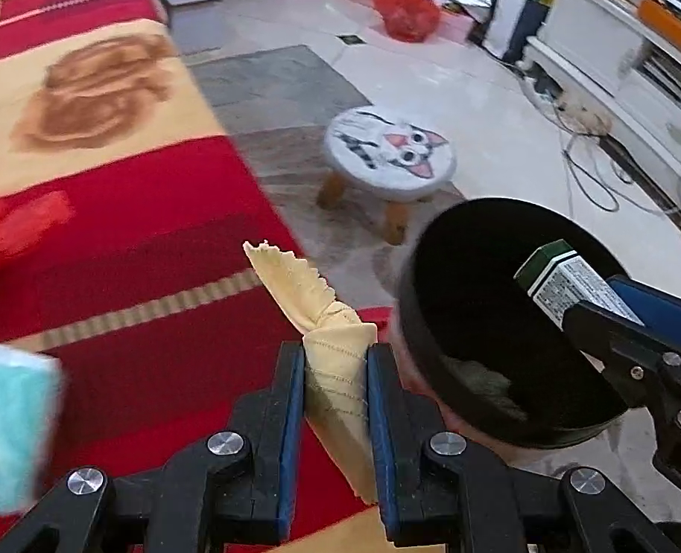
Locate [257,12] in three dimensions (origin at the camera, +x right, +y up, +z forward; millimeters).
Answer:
(-331, 1049, 1594)

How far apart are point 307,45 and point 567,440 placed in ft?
5.00

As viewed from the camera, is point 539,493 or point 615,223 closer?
point 539,493

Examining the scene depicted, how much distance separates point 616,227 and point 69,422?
4.318 feet

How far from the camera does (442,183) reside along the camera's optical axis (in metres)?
0.85

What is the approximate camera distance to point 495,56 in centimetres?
164.8

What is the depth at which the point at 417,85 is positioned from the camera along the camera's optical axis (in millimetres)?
1386

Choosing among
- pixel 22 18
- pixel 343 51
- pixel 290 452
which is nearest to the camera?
pixel 290 452

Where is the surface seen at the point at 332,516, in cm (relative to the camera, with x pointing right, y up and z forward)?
(-0.3, -10.8, 18.6)

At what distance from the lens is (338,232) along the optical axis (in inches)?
36.96

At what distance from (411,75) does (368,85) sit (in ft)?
0.65

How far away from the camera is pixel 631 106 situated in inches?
49.16

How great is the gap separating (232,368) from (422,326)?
0.11 metres

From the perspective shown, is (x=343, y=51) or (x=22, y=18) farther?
(x=343, y=51)

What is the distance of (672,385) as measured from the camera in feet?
0.35

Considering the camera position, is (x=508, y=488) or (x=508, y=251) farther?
(x=508, y=251)

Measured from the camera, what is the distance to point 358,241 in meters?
0.93

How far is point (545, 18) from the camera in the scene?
143.3 centimetres

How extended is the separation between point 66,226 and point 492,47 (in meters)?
1.84

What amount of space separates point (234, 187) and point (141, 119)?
114 millimetres

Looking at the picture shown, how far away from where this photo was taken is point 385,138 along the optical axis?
0.89 metres

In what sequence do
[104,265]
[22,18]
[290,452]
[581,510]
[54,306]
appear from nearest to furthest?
[581,510] → [290,452] → [54,306] → [104,265] → [22,18]

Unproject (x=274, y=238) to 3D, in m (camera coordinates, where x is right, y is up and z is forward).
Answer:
(-0.040, 0.023, 0.278)
